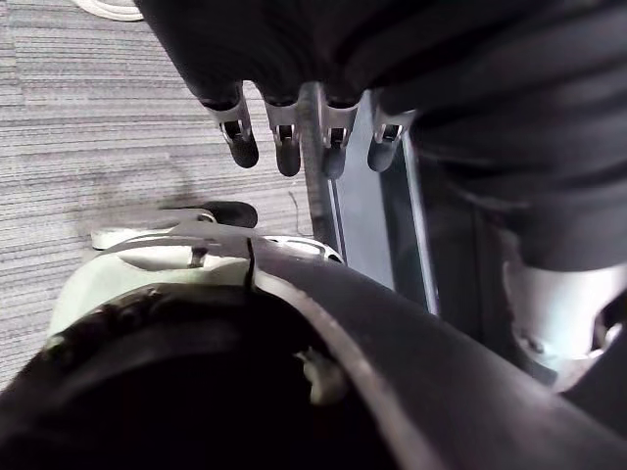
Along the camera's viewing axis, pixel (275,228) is 618 millimetres out.
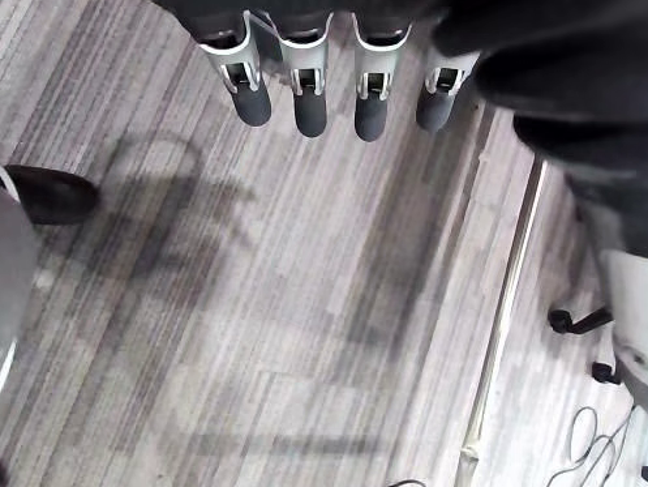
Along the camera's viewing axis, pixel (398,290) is 771 millimetres out.
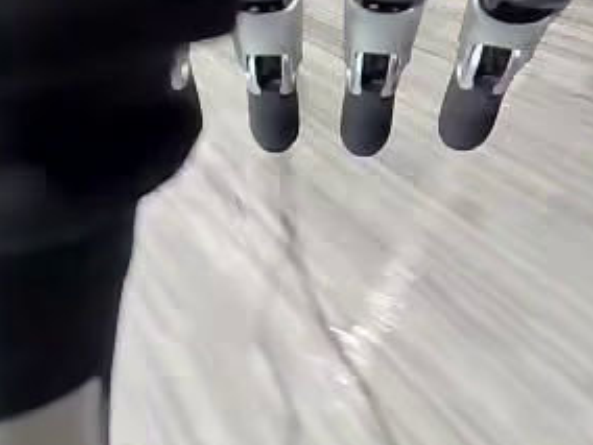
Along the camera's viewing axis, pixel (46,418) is 68 millimetres out.
